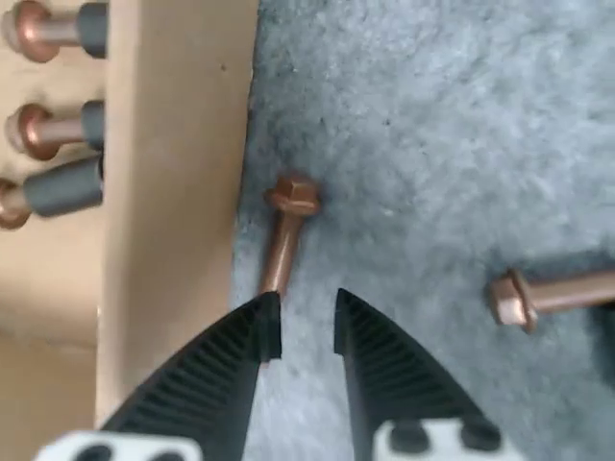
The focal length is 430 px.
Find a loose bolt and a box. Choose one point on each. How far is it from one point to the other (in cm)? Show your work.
Loose bolt: at (285, 231), depth: about 14.6 cm
Box: at (172, 211), depth: about 11.5 cm
Offset in the image plane: about 2.9 cm
Depth offset = 14.6 - 11.5 = 3.1 cm
Distance = sqrt(offset in the image plane^2 + depth offset^2) = sqrt(2.9^2 + 3.1^2) = 4.2 cm
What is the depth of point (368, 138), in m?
0.146
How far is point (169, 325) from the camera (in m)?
0.125
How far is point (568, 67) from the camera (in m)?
0.129
